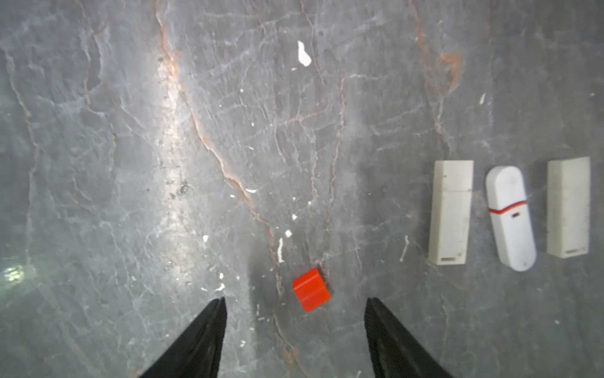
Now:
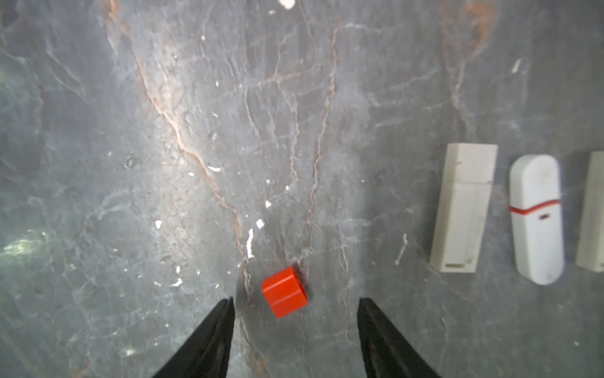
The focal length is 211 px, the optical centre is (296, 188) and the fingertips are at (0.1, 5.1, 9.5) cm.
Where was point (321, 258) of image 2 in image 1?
[339, 260]
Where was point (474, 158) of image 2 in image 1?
[456, 171]
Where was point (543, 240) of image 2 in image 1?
[517, 234]
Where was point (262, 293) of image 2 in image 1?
[292, 292]
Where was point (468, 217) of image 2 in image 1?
[455, 219]
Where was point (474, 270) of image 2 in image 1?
[464, 262]
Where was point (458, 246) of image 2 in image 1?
[449, 243]
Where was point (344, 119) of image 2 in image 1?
[352, 146]
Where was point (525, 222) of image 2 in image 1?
[501, 220]
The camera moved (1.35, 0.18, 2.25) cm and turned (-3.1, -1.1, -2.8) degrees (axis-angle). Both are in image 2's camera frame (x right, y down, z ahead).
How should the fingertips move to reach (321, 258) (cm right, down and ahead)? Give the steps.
Match in image 1: (339, 260)
Lens distortion: small
Corrected for the turn = (339, 260) rotated by (3.1, 1.1, 2.8) degrees = (339, 250)
Parallax in x = 339 - 321 = 18 px
Pixels from centre = 339 - 296 = 43 px
Depth = (focal length * move right - pixels from centre * move ahead) / parallax = (211 * 1.35 - 43 * 2.25) / 18 = (284.85 - 96.75) / 18 = 188.1 / 18 = 10.4 cm
Right of the camera ~ 1.2 cm
Down from the camera ~ 3.2 cm
From the fingertips = (right, down, depth) - fingertips = (1.2, 3.2, 10.4) - (0.1, 5.1, 9.5) = (1.1, -1.9, 0.9) cm
Is that point where the fingertips would close? no
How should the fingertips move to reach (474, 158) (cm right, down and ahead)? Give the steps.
Match in image 1: (456, 171)
Lens distortion: small
Corrected for the turn = (456, 171) rotated by (3.1, 1.1, 2.8) degrees = (464, 167)
Parallax in x = 464 - 474 = -10 px
Pixels from centre = 464 - 296 = 168 px
Depth = (focal length * move right - pixels from centre * move ahead) / parallax = (211 * 1.35 - 168 * 2.25) / (-10) = (284.85 - 378) / (-10) = -93.15 / (-10) = 9.3 cm
Right of the camera = (x - centre x) * depth / focal length = (474 - 296) * 9.3 / 211 = 7.8 cm
Down from the camera = (y - centre y) * depth / focal length = (158 - 188) * 9.3 / 211 = -1.3 cm
From the fingertips = (right, down, depth) - fingertips = (7.8, -1.3, 9.3) - (0.1, 5.1, 9.5) = (7.7, -6.4, -0.2) cm
Is that point where the fingertips would close? no
